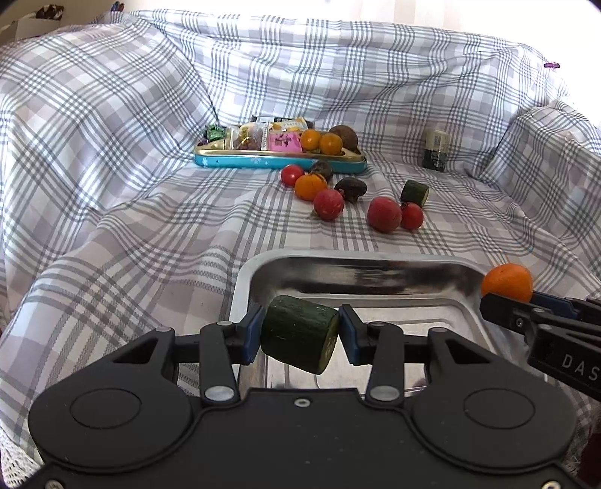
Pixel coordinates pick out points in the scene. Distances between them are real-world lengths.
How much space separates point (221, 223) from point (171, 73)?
0.399 m

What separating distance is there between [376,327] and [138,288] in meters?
0.163

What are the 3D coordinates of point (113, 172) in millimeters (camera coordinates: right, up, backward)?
(-277, 106, -331)

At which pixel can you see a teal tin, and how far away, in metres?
(277, 160), 0.434 metres

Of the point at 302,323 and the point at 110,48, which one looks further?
the point at 110,48

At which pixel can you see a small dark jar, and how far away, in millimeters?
[435,149], 547 millimeters

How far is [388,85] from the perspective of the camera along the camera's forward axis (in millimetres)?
514

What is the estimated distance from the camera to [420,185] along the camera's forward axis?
373mm

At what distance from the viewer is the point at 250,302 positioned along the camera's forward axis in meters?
0.207

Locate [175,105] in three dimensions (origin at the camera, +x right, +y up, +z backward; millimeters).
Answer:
(-248, 273, -454)

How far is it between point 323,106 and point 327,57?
0.121 meters

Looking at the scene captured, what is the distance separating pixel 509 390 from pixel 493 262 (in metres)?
0.298

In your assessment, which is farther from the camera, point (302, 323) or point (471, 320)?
point (471, 320)

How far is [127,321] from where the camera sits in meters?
0.138

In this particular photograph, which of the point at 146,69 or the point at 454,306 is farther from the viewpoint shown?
the point at 146,69

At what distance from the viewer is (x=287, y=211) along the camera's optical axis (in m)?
0.333

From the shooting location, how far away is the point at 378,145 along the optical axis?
0.606 m

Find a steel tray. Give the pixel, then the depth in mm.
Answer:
(357, 263), 248 mm

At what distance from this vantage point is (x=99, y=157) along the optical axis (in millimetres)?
303

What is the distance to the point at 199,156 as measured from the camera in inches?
16.91
